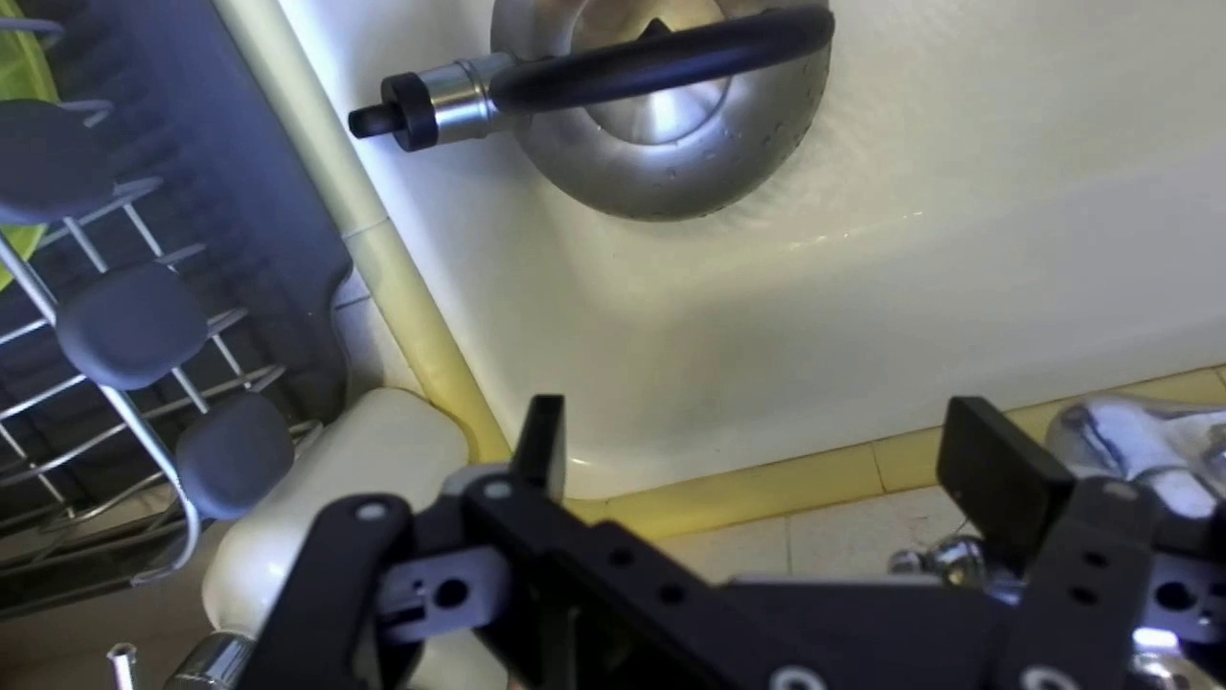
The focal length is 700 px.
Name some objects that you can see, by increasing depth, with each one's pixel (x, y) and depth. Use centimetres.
- green plate: [25, 73]; 26.9 cm
- gray dish rack: [211, 187]; 31.1 cm
- stainless steel kettle: [639, 109]; 32.9 cm
- white plastic bottle: [390, 440]; 34.1 cm
- white sink: [1009, 202]; 44.8 cm

